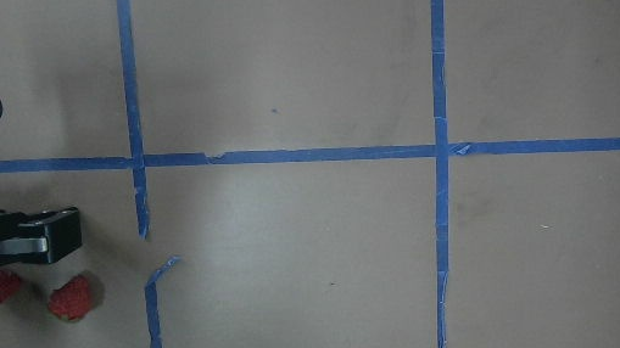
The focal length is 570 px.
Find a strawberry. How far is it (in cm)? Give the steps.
Location: (68, 302)
Opposite edges: (62, 286), (84, 316)
Size in the image = sqrt((84 - 62)**2 + (316 - 286)**2) = 37 px
Real size ~ 2.9 cm
Depth = focal length * real size / size in the image = 570 * 2.9 / 37 = 44.7 cm
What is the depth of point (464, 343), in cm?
47.7
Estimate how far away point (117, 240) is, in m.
0.464
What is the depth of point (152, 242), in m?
0.464
